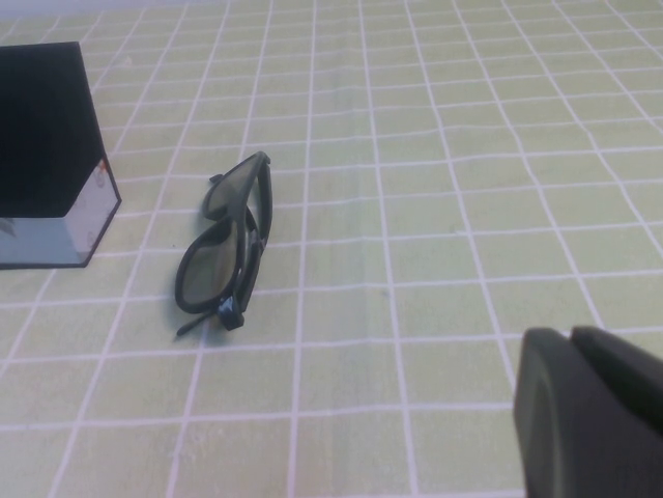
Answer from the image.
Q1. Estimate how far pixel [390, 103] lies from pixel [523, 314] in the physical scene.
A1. 23.2 centimeters

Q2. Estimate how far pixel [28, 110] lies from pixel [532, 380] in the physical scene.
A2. 34.3 centimeters

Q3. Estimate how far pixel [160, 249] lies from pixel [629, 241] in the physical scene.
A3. 26.2 centimeters

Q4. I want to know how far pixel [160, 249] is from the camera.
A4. 36.7 centimeters

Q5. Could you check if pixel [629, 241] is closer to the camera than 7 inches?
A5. no

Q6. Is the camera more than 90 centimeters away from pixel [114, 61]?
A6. no

